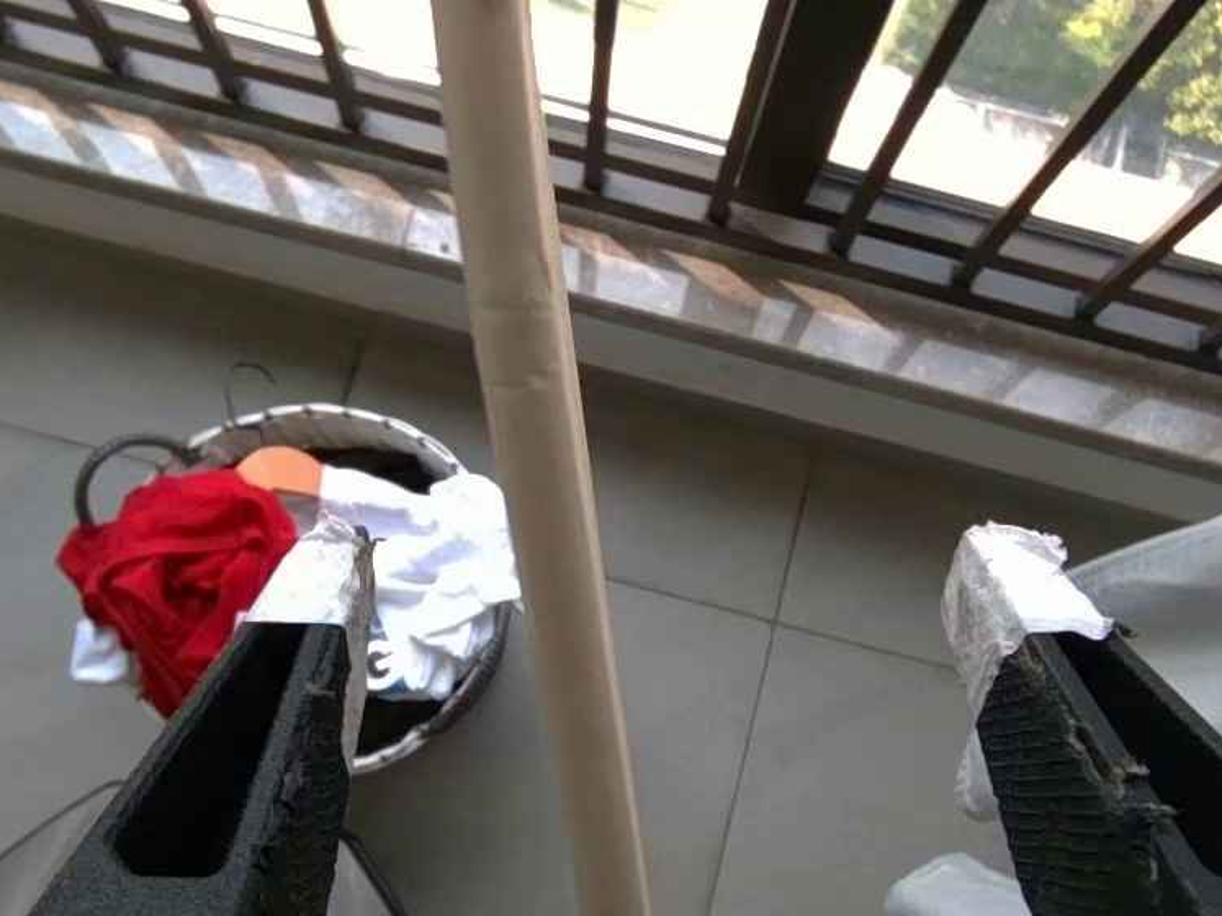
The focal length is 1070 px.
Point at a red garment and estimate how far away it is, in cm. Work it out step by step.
Location: (170, 566)
Edge pixels: (112, 629), (282, 509)
Apparent size = √((282 − 112)² + (629 − 509)²) = 208 px
Real size ≈ 17.2 cm
Depth = focal length × real size / apparent size = 1070 × 17.2 / 208 = 88.5 cm
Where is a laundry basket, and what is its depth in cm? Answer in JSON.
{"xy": [345, 435], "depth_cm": 103.5}
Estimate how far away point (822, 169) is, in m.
1.027
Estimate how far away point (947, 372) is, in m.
1.077
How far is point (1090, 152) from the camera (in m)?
0.875
